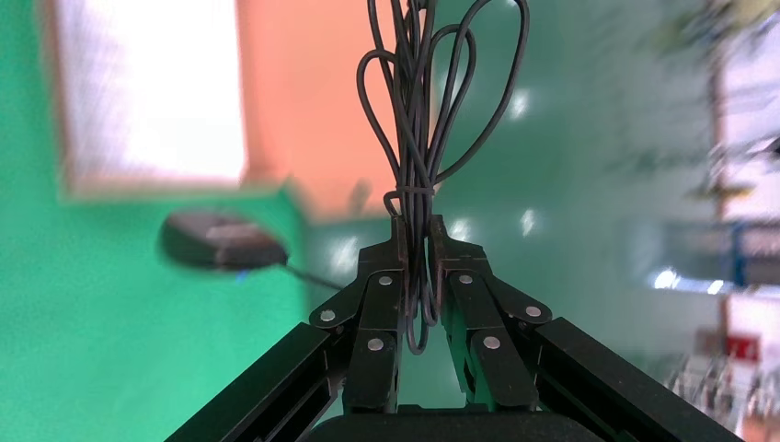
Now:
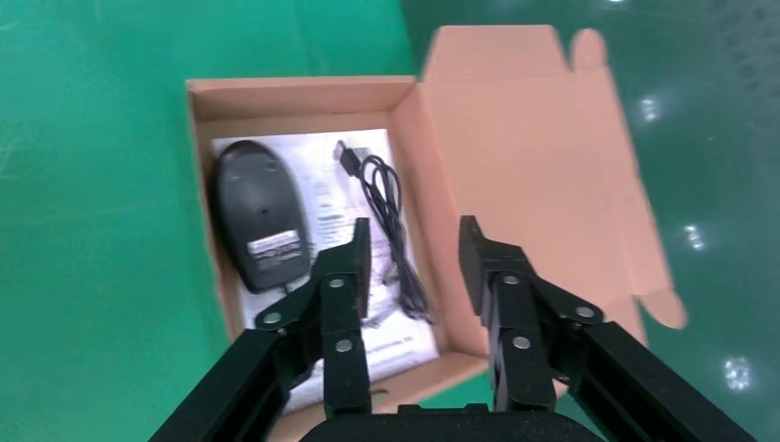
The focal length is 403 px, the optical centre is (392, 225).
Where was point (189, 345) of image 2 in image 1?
[28, 120]
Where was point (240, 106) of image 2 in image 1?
out of view
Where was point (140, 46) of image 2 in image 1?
out of view
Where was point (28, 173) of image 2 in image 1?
out of view
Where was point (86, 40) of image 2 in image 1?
out of view
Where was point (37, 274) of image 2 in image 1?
out of view
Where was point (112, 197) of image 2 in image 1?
out of view
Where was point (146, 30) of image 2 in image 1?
out of view
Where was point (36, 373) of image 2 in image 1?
out of view
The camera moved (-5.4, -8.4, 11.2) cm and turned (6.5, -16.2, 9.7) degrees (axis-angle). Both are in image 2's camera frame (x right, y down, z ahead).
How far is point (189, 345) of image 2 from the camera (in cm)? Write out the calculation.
Match in image 1: (28, 120)
Lens distortion: small
With the camera's turn undone = (28, 120) rotated by (-6.5, 16.2, -9.7) degrees = (193, 224)
Parallax in y = 224 - 345 = -121 px
Pixels from centre = 224 - 225 = -1 px
Depth = (focal length * move down - pixels from centre * move ahead) / parallax = (403 * (-8.4) - (-1) * 11.2) / (-121) = (-3385.2 - (-11.2)) / (-121) = -3374 / (-121) = 27.9 cm
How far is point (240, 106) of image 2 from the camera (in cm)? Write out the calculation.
Match in image 1: out of view, so can't triangulate
Depth by eye: about 29.2 cm
